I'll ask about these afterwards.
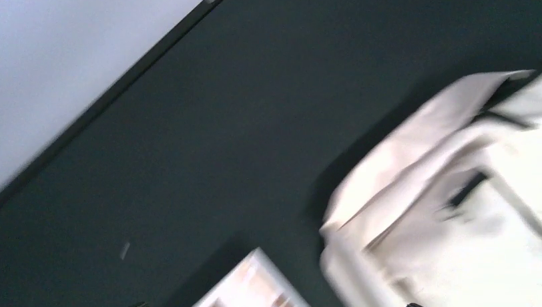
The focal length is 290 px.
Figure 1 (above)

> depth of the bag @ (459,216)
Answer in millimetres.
276
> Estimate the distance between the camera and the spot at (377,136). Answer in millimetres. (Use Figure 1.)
366
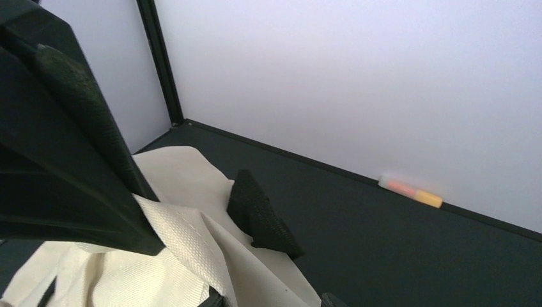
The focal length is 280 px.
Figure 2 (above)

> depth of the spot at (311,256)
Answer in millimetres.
442
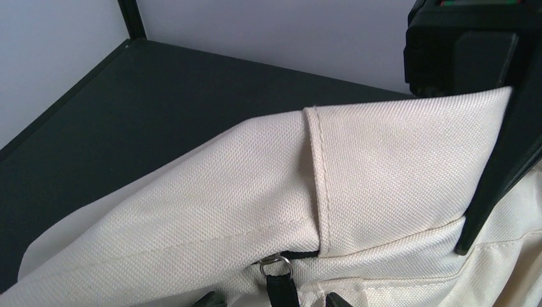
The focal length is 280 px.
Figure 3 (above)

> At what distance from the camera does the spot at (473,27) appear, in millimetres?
110
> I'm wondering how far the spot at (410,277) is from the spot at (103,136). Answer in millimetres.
508
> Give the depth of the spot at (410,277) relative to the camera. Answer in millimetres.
126
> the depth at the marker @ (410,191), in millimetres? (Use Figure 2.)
542
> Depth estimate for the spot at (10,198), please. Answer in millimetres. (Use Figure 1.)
426
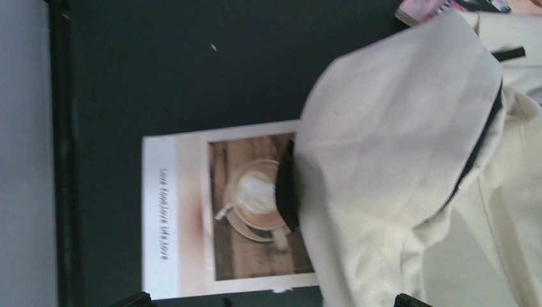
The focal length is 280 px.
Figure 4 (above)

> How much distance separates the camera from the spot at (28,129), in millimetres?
339
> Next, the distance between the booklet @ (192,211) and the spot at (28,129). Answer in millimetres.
250
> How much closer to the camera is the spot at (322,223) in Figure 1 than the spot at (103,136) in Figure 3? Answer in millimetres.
124
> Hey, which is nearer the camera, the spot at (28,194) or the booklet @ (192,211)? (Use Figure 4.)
booklet @ (192,211)
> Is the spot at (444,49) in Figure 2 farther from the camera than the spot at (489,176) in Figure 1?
yes
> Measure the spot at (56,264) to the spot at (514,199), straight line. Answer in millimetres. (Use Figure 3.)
226
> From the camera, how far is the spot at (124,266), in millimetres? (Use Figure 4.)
303
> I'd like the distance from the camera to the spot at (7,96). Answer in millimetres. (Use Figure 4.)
325
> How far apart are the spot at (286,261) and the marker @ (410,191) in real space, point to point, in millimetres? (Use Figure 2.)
458
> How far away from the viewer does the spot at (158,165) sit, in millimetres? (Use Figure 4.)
280
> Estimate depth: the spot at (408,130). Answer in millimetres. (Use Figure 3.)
105
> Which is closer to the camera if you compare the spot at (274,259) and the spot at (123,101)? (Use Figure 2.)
spot at (274,259)
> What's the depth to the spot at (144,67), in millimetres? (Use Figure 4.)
356
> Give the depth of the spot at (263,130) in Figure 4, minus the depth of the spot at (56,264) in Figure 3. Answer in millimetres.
190
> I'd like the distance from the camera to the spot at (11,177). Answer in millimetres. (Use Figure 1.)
436
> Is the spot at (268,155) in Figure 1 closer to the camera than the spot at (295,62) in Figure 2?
yes
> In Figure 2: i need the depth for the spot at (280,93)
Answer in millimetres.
597
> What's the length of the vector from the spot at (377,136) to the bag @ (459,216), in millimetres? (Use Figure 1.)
132
